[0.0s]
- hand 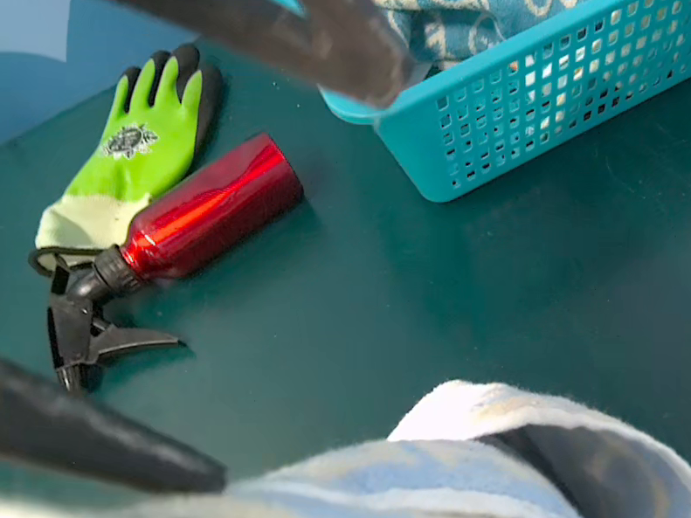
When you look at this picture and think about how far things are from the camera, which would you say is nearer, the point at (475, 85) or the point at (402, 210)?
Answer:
the point at (475, 85)
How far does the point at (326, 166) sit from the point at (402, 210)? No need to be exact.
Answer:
0.08m
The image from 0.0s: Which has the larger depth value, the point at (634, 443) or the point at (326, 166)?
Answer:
the point at (326, 166)
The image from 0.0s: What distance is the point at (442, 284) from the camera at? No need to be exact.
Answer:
0.35m
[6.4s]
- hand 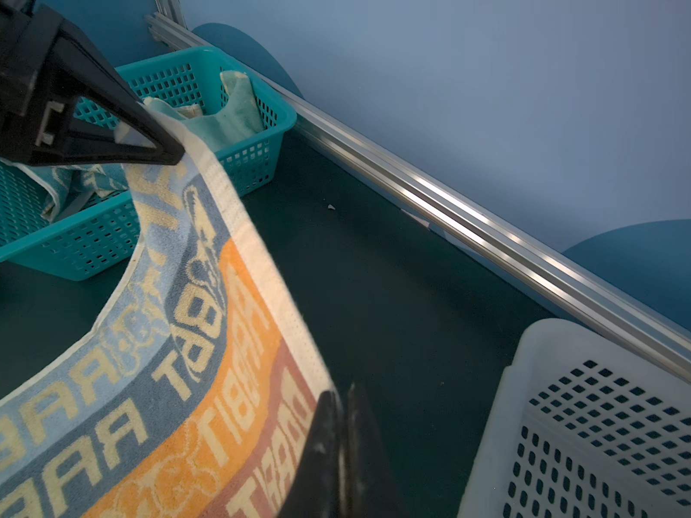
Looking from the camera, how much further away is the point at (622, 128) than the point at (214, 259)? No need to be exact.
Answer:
0.05m
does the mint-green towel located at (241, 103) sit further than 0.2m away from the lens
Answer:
yes
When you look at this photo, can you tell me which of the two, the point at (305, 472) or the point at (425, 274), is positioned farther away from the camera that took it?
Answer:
the point at (425, 274)
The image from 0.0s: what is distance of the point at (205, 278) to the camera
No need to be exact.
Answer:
0.43m
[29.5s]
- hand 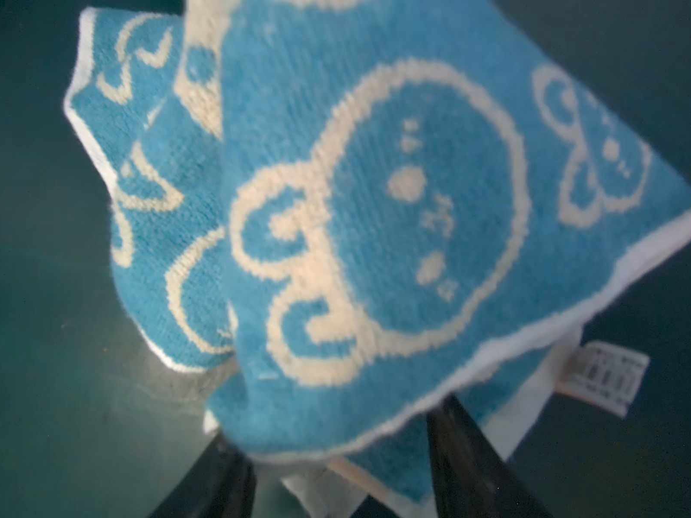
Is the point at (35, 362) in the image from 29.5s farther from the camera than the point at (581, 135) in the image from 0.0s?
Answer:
no
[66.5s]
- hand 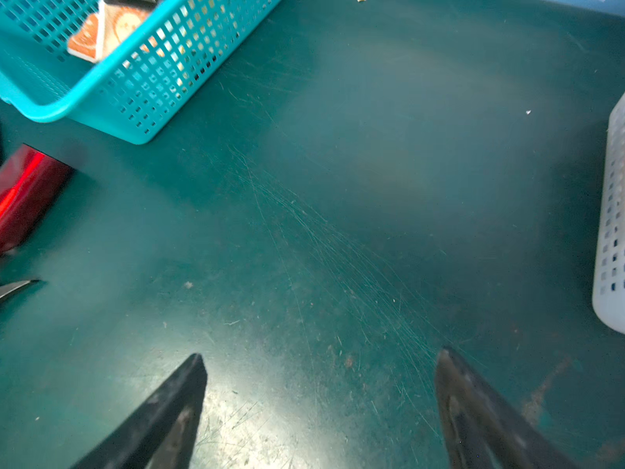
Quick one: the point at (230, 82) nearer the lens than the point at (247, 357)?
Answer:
no
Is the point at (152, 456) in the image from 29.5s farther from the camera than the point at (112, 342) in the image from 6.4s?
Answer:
no
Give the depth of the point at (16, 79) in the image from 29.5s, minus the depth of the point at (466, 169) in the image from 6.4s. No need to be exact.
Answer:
-0.20m
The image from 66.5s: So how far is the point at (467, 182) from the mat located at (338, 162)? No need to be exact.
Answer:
0.12m
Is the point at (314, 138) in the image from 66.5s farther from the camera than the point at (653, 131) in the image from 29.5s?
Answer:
yes
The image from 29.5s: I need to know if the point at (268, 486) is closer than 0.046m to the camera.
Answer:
no
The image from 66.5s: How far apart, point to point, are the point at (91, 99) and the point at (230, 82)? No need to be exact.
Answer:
0.15m
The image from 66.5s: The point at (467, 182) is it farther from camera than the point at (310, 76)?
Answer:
no
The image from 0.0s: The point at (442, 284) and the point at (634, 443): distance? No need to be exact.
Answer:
0.24m
